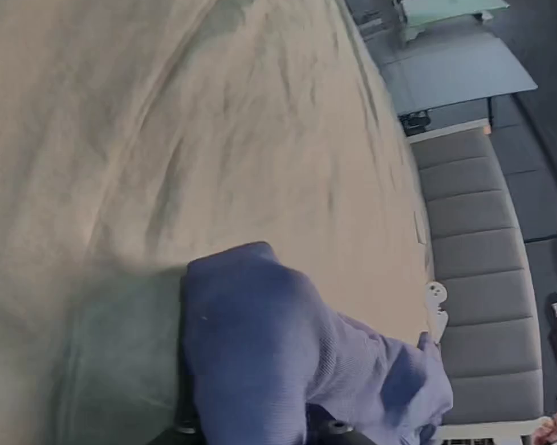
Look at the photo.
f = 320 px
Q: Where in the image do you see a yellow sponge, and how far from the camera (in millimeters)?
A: No yellow sponge in view.
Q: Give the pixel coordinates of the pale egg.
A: Pale egg not visible.
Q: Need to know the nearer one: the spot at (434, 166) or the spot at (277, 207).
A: spot at (277, 207)
